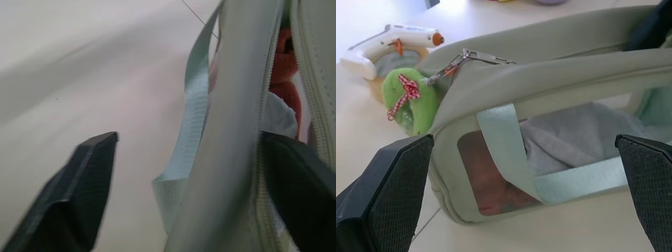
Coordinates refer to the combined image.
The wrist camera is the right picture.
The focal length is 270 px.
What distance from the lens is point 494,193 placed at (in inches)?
9.47

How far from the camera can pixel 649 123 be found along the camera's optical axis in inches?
10.55

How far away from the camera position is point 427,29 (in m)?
0.410

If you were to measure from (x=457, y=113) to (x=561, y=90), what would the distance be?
68 millimetres

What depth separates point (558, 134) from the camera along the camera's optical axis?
279 mm

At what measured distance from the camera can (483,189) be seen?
0.232 m

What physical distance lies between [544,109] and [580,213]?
0.416 feet

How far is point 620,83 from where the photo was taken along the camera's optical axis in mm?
183

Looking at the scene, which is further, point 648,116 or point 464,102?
point 648,116

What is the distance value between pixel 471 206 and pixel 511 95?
12.0 centimetres

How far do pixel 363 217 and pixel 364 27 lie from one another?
85.1 centimetres

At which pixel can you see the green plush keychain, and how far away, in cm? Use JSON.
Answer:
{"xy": [408, 97], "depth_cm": 23.1}

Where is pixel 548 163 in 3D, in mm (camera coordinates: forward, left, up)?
(273, -45, -37)

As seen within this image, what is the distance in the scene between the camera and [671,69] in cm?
18.2

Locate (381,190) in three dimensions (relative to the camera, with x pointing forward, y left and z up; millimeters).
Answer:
(63, 29, -15)

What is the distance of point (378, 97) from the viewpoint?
0.408 meters

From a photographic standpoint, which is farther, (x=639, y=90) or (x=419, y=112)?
(x=419, y=112)

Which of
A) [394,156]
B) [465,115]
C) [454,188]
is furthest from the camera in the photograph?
[454,188]
